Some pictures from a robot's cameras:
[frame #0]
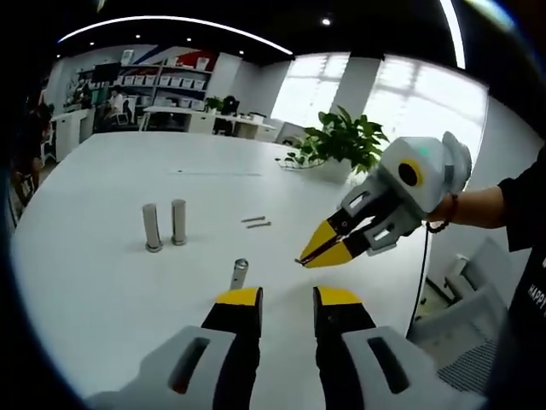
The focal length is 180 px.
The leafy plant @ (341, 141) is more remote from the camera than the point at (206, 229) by 44.4 cm.
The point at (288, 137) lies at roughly 202.3 cm from the camera.
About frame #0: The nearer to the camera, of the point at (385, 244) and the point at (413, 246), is the point at (385, 244).
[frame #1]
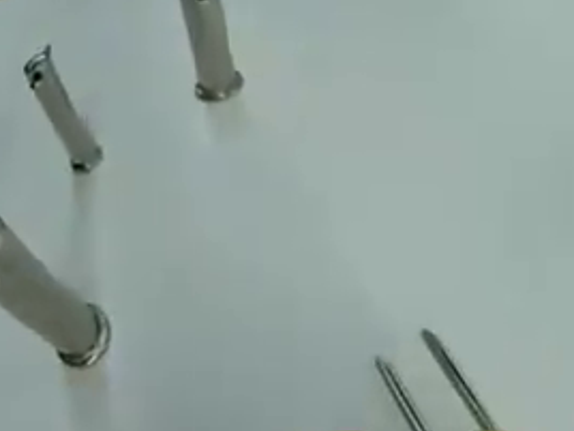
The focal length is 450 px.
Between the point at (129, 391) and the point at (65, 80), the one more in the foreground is the point at (129, 391).
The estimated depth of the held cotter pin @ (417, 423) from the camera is 12.4 cm.
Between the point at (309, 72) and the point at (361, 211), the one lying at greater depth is the point at (309, 72).
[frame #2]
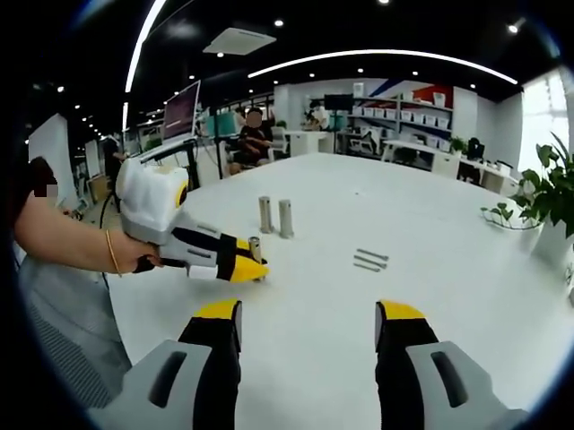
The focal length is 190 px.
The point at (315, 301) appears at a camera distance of 20.7 cm.
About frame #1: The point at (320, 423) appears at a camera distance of 13.0 cm.
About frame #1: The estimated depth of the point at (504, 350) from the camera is 13.3 cm.
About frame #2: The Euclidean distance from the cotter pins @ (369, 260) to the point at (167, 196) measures 27.0 cm.
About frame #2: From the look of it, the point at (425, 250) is 27.6 cm from the camera.
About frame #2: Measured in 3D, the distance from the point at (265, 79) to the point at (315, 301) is 656.2 cm.
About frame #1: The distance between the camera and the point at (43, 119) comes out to 24.8 cm.
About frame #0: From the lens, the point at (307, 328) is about 18.0 cm away.
